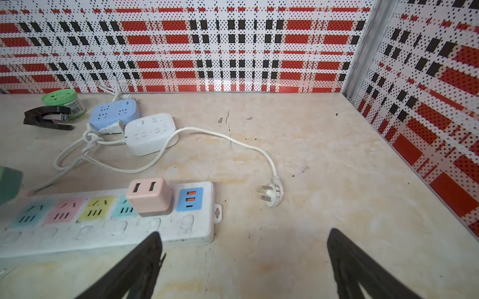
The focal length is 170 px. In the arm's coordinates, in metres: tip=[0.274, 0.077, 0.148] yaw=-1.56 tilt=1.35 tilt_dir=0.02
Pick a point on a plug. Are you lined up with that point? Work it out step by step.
Plug: pixel (271, 197)
Going straight down, the gripper lands: below the image
Gap right in the image ≈ 0.044 m
Gap up in the image ≈ 0.109 m
Image right, in the arm's axes = (cos(yaw), sin(yaw)) = (cos(-1.56), sin(-1.56)) = (0.011, -1.000)
Image up, in the arm's axes = (-sin(yaw), cos(yaw)) = (1.000, 0.011)
Move = gap right * image right + gap up * image up = 0.044 * (0.011, -1.000) + 0.109 * (1.000, 0.011) = (0.109, -0.043) m
Goal = tip + move = (0.274, 0.077) + (0.109, -0.043) = (0.383, 0.034) m
Length of the move = sqrt(0.109^2 + (-0.043)^2) = 0.117 m
Lined up (within 0.02 m)? 0.117 >= 0.02, so no
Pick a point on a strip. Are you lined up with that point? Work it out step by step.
Strip: pixel (104, 233)
Going straight down, the gripper lands: below the image
Gap right in the image ≈ -0.170 m
Gap up in the image ≈ 0.056 m
Image right, in the arm's axes = (cos(yaw), sin(yaw)) = (cos(-1.56), sin(-1.56)) = (0.011, -1.000)
Image up, in the arm's axes = (-sin(yaw), cos(yaw)) = (1.000, 0.011)
Move = gap right * image right + gap up * image up = -0.170 * (0.011, -1.000) + 0.056 * (1.000, 0.011) = (0.054, 0.171) m
Goal = tip + move = (0.274, 0.077) + (0.054, 0.171) = (0.328, 0.248) m
Length of the move = sqrt(0.054^2 + 0.171^2) = 0.179 m
Lined up (within 0.02 m)? 0.179 >= 0.02, so no
